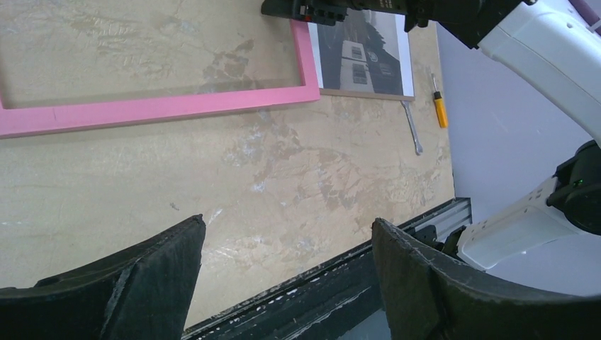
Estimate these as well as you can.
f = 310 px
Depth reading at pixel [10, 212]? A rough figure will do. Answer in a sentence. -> The camera sees pixel [10, 212] at a depth of 257 mm.
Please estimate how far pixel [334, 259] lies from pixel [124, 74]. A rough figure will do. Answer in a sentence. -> Pixel [334, 259] and pixel [124, 74] sit about 388 mm from each other.
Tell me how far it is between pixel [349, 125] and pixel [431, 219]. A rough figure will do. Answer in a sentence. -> A string stretched from pixel [349, 125] to pixel [431, 219] would measure 330 mm.
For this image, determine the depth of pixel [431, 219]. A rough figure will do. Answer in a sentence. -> Pixel [431, 219] sits 694 mm from the camera.
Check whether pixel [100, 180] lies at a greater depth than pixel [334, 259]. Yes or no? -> No.
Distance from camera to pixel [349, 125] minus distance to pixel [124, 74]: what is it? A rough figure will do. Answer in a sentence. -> From the camera, pixel [349, 125] is more distant than pixel [124, 74] by 214 mm.
